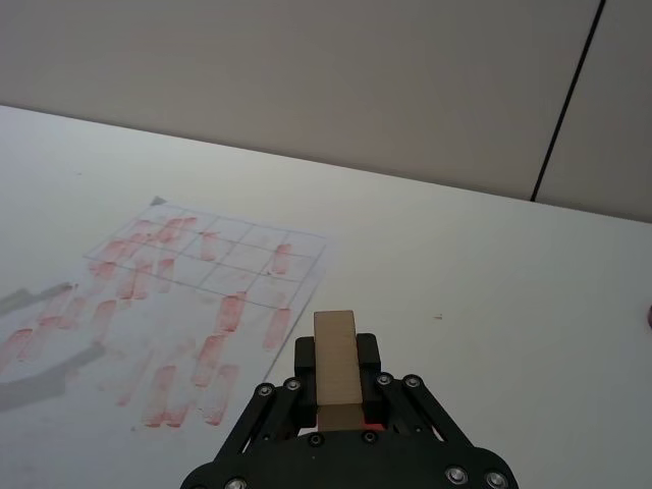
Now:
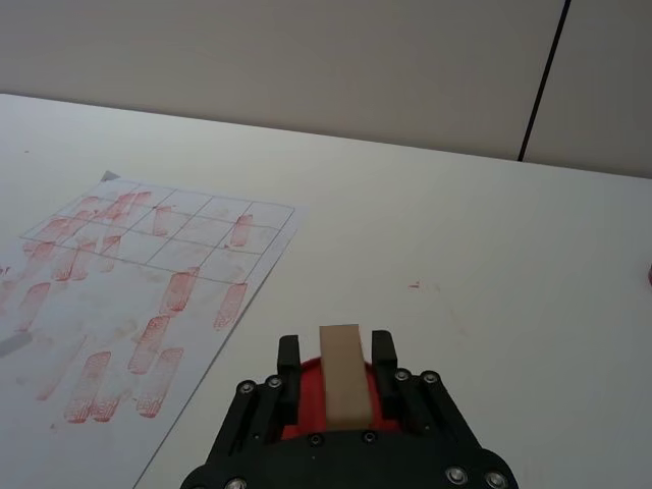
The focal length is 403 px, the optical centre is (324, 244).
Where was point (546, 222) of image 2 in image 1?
[556, 262]
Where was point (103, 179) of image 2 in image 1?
[152, 204]
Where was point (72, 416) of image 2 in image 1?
[148, 421]
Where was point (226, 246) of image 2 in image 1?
[269, 273]
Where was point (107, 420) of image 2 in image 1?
[178, 426]
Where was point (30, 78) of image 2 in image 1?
[79, 103]
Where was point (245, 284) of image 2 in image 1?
[288, 310]
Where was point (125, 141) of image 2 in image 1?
[169, 166]
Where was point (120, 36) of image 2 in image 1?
[168, 70]
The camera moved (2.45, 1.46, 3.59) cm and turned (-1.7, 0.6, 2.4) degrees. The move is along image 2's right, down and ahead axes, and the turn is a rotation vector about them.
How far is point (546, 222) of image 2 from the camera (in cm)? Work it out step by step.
Same point in image 1: (556, 262)
Lens distortion: small
With the camera's turn undone = (556, 262) rotated by (1.7, -0.6, -2.4) degrees = (551, 240)
Shift in y = 240 - 222 = 18 px
Pixels from centre = 240 - 244 = -4 px
Depth = (focal length * move down - pixels from centre * move ahead) / shift = (403 * 1.46 - (-4) * 3.59) / 18 = (588.38 - (-14.36)) / 18 = 602.74 / 18 = 33.5 cm
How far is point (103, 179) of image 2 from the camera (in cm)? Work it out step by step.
Same point in image 1: (152, 204)
Lens distortion: small
With the camera's turn undone = (152, 204) rotated by (1.7, -0.6, -2.4) degrees = (145, 199)
Shift in x = 145 - 103 = 42 px
Pixels from centre = 145 - 324 = -179 px
Depth = (focal length * move right - pixels from centre * move ahead) / shift = (403 * 2.45 - (-179) * 3.59) / 42 = (987.35 - (-642.61)) / 42 = 1629.96 / 42 = 38.8 cm
